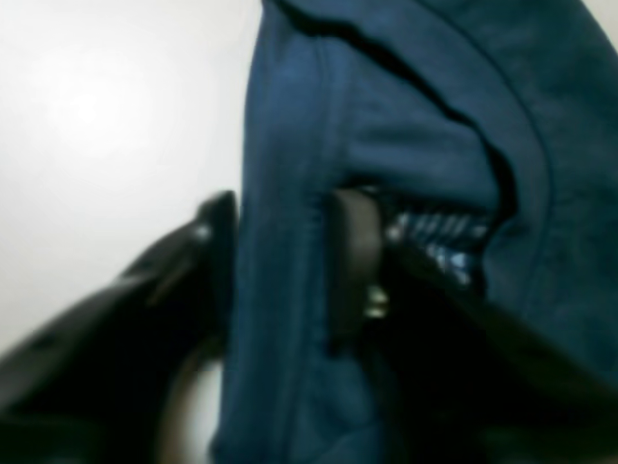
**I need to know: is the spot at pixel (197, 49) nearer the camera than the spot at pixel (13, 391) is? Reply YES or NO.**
NO

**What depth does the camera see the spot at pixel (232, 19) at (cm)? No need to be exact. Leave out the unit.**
11

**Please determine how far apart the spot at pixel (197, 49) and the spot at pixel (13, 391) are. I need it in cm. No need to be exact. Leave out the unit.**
9

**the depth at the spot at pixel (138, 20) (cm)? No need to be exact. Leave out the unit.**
10

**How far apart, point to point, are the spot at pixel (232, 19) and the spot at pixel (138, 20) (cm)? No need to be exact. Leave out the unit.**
3

